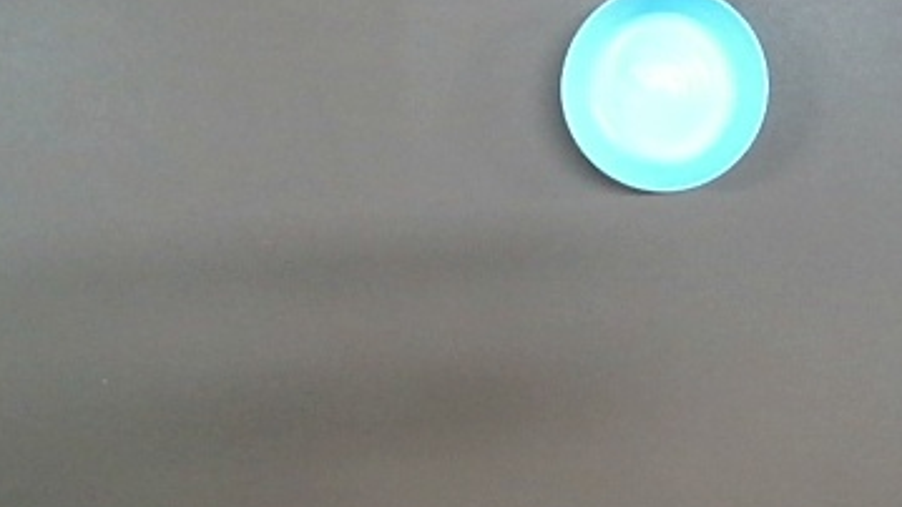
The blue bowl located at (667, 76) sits 59.4 centimetres from the camera.
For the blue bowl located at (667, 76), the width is 12.3 centimetres.
